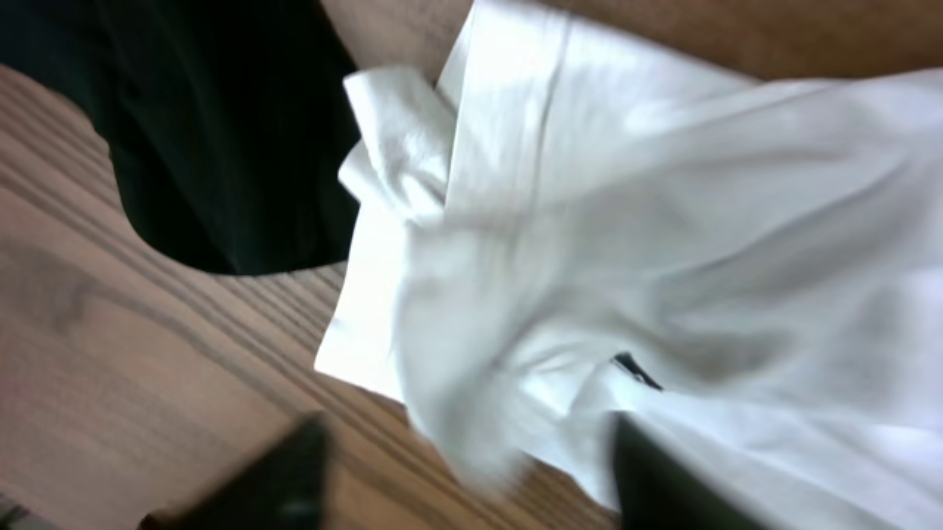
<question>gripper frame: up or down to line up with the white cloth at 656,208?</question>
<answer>up</answer>
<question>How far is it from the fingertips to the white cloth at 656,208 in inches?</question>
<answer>3.3 inches</answer>
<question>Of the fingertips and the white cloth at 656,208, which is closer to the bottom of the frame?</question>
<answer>the fingertips</answer>
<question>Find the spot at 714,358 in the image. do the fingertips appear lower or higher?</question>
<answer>lower</answer>
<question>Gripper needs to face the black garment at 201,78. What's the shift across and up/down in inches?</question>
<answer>left 2.9 inches / up 2.4 inches</answer>
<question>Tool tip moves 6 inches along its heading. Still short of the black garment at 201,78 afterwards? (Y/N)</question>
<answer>N</answer>
